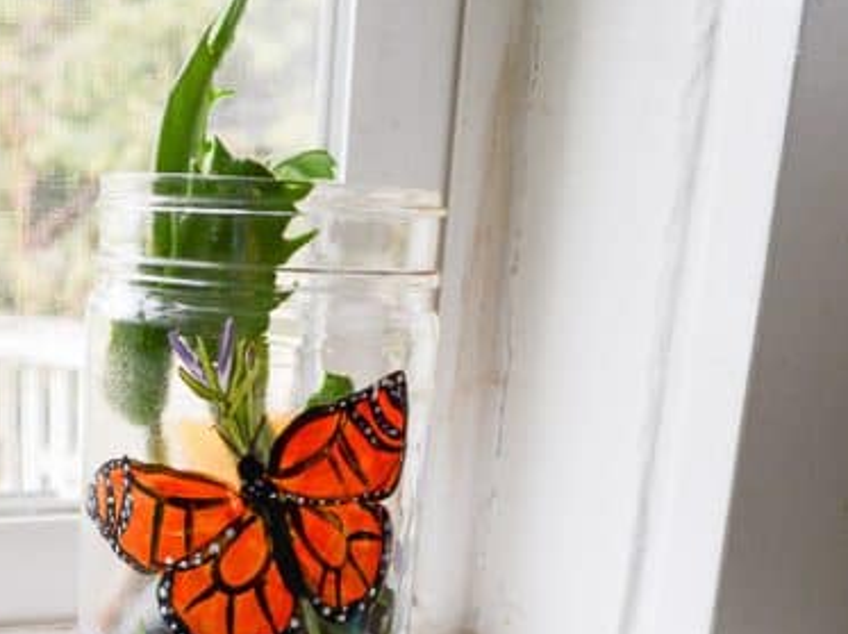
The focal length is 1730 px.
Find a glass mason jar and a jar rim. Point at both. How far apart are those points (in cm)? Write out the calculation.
Glass mason jar: pixel (248, 510), depth ~ 41.3 cm
Jar rim: pixel (253, 182), depth ~ 40.9 cm
Offset across the image ~ 7.7 cm
Depth offset = 41.3 - 40.9 = 0.4 cm
Distance = sqrt(offset across the image**2 + depth offset**2) = sqrt(7.7**2 + 0.4**2) = 7.7 cm
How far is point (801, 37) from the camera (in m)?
0.44
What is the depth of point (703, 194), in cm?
46.9
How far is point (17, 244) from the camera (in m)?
0.52
